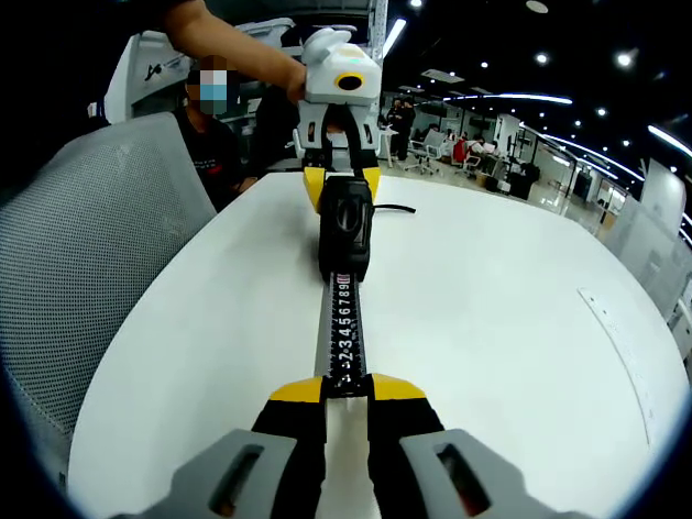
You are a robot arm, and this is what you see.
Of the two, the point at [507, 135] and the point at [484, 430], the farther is the point at [507, 135].
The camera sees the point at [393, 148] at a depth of 4.0 m.
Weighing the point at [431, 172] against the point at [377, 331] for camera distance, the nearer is the point at [377, 331].
